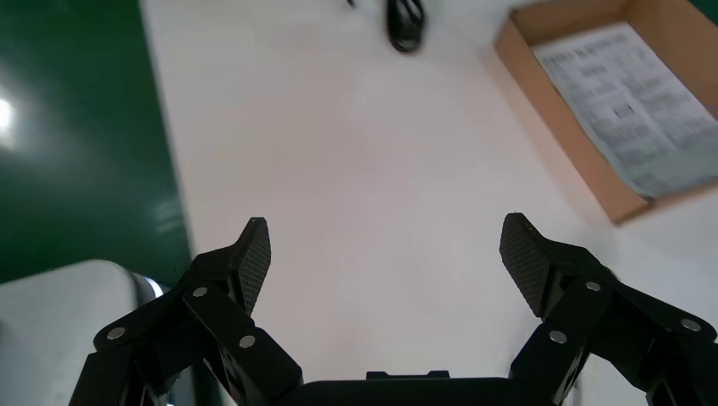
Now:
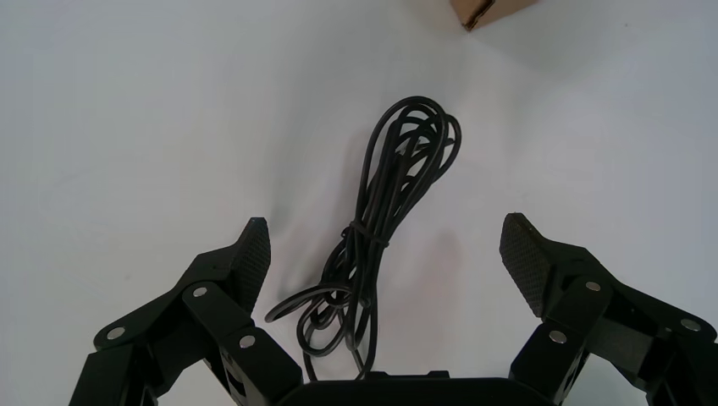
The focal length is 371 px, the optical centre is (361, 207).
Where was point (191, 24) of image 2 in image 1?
[456, 210]
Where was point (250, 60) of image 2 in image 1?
[483, 228]
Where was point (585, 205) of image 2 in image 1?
hidden
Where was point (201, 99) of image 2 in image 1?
[459, 246]
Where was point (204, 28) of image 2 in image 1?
[462, 212]
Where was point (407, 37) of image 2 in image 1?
[566, 222]
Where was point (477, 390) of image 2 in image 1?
on the gripper
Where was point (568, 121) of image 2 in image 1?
[674, 278]
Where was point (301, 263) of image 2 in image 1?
[508, 340]
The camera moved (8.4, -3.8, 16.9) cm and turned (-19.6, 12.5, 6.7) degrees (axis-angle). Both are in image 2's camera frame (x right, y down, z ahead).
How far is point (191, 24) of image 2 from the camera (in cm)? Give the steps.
Same point in image 1: (456, 210)
Lens distortion: small
With the camera's turn undone = (456, 210) rotated by (19.6, -12.5, -6.7) degrees = (368, 73)
Shift in x = 368 - 191 = 177 px
Pixels from centre = 368 - 361 = 7 px
Depth = (focal length * move right - pixels from centre * move ahead) / shift = (371 * 8.4 - 7 * 16.9) / 177 = (3116.4 - 118.3) / 177 = 2998.1 / 177 = 16.9 cm
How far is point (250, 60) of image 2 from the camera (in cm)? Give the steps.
Same point in image 1: (483, 228)
Lens distortion: small
With the camera's turn undone = (483, 228) rotated by (19.6, -12.5, -6.7) degrees = (395, 90)
Shift in x = 395 - 250 = 145 px
Pixels from centre = 395 - 361 = 34 px
Depth = (focal length * move right - pixels from centre * move ahead) / shift = (371 * 8.4 - 34 * 16.9) / 145 = (3116.4 - 574.6) / 145 = 2541.8 / 145 = 17.5 cm
